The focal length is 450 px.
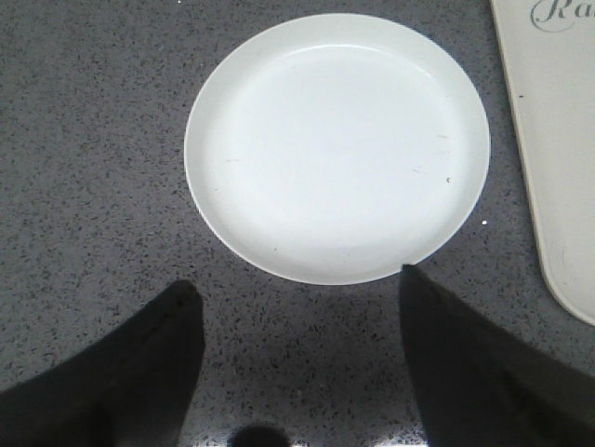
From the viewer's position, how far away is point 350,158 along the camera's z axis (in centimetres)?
29.2

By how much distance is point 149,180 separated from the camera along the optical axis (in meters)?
0.303

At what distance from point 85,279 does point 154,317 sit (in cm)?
21.5

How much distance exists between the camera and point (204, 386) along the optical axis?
0.252 metres

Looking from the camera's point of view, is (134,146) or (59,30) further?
(59,30)

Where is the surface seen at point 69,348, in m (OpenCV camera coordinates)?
(-0.133, 0.085, 0.267)

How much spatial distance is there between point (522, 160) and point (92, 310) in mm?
271

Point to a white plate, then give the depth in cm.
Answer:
[337,144], 29.7 cm

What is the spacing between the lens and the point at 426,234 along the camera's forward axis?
264mm

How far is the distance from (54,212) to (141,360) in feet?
0.844

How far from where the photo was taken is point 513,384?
0.229 feet

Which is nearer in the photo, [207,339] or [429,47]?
[207,339]

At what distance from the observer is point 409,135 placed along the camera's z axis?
0.969ft

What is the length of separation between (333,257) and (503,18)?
0.688 feet

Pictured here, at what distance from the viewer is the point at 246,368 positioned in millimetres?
253

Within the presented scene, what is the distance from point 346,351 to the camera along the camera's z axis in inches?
9.90

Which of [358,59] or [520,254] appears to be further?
[358,59]

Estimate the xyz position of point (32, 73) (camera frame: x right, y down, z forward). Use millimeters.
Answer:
(-200, -97, 344)
